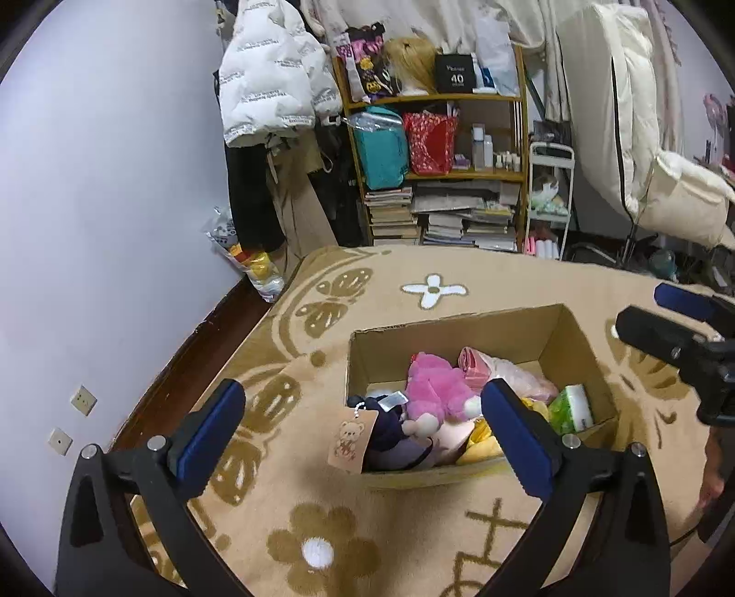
**Question:** Camera distance of the bear tag at (351, 436), in mm?
**Answer:** 197 mm.

**Question:** Camera distance of the spot at (343, 304), in mm?
**Answer:** 515 mm.

**Question:** Camera distance of the small white cart at (549, 202), in mm?
**Answer:** 913 mm.

**Question:** Camera distance of the green-white tissue pack at (572, 408), in mm?
**Answer:** 203 mm.

**Question:** Camera distance of the hanging white puffer jacket at (271, 77), in mm?
**Answer:** 620 mm.

**Question:** Camera distance of the pink plush toy at (437, 385), in mm?
**Answer:** 229 mm.

**Question:** Does the spot at (501, 149) appear deeper in the image than the open cardboard box at (570, 335)? (yes/no)
**Answer:** Yes.

**Question:** Work out how far the carpet at (321, 505) is from the camera's viewpoint. Answer in mm.
**Answer:** 249 mm.

